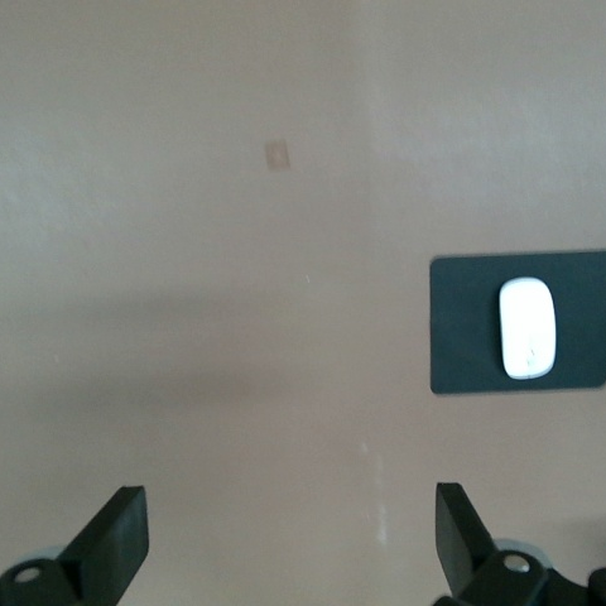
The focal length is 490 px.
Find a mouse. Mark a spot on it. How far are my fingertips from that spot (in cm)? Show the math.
Where the fingertips would meet: at (293, 493), depth ≈ 16.4 cm
Mouse: at (527, 302), depth ≈ 54.2 cm
Ahead = object depth − fingertip depth = 54.2 − 16.4 = 37.8 cm
Right of the fingertips ≈ 23.5 cm
Down from the fingertips ≈ -6.9 cm
Straight-line distance = √(ahead² + right² + down²) = √(37.8² + 23.5² + (-6.9)²) = 45.0 cm
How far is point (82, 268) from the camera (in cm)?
54.8
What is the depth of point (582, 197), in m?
0.529
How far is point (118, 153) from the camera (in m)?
0.523
